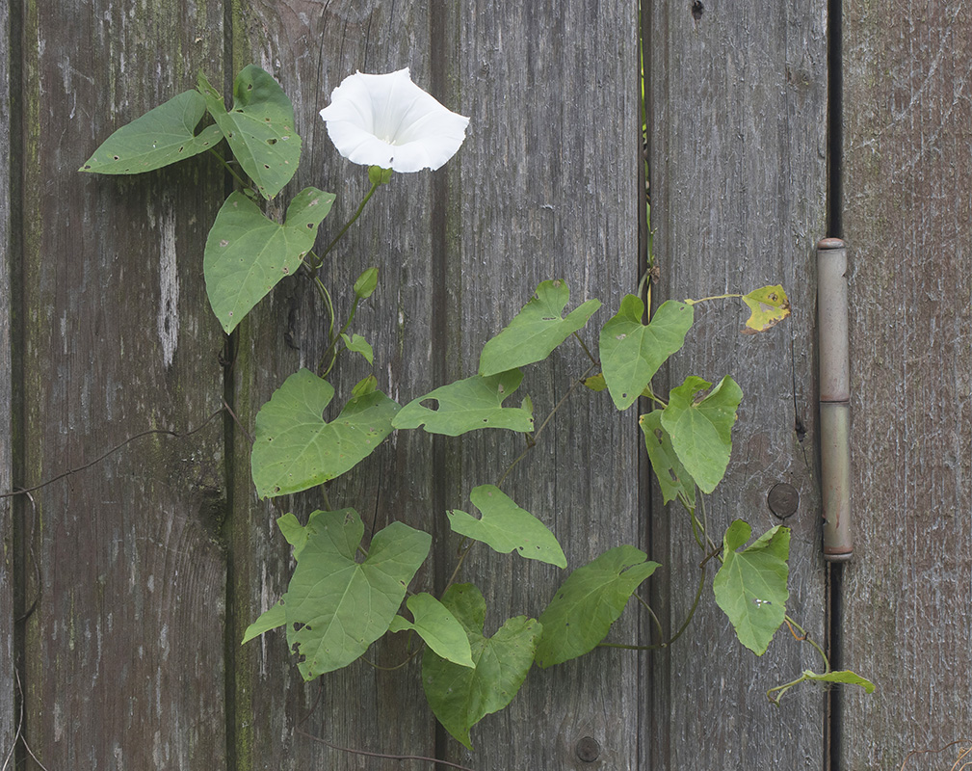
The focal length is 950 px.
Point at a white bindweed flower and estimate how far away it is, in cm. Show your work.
Location: (391, 122)
Edges: (325, 107), (460, 142)
Size in the image = sqrt((460 - 325)^2 + (142 - 107)^2) = 139 px
Actual size: about 6.3 cm
Depth = focal length * actual size / size in the image = 950 * 6.3 / 139 = 43.1 cm
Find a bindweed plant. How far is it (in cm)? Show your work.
Location: (466, 405)
Edges: (170, 101), (770, 696)
Size in the image = sqrt((770 - 170)^2 + (696 - 101)^2) = 845 px
Actual size: about 38.7 cm
Depth = focal length * actual size / size in the image = 950 * 38.7 / 845 = 43.5 cm
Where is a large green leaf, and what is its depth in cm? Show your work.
Location: (347, 588)
Edges: (301, 672), (394, 522)
Size in the image = sqrt((394 - 301)^2 + (672 - 522)^2) = 176 px
Actual size: about 7.6 cm
Depth = focal length * actual size / size in the image = 950 * 7.6 / 176 = 41.0 cm
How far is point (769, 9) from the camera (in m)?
0.477
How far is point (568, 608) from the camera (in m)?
0.451
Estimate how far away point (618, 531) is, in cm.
47.5
